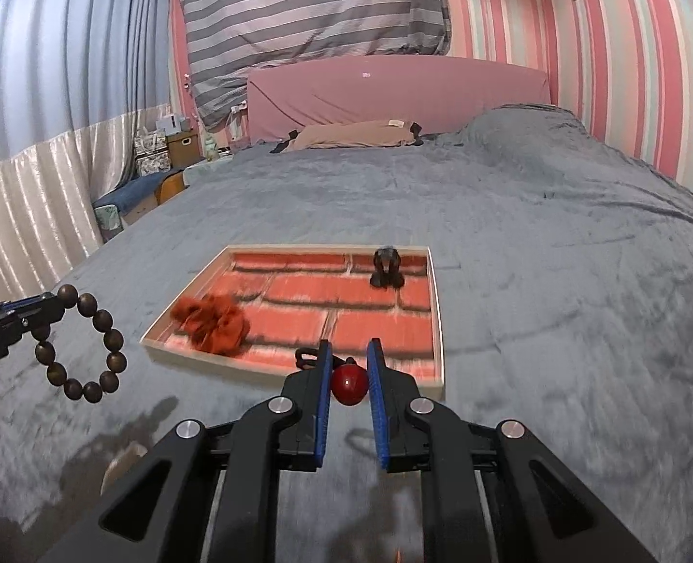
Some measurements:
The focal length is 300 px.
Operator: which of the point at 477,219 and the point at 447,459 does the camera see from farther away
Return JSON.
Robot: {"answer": "point at 477,219"}
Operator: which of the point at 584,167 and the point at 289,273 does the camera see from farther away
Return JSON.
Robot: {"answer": "point at 584,167"}
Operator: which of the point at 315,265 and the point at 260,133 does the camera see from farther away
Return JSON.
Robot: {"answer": "point at 260,133"}
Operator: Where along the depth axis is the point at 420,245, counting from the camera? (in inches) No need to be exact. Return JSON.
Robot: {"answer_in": 20}
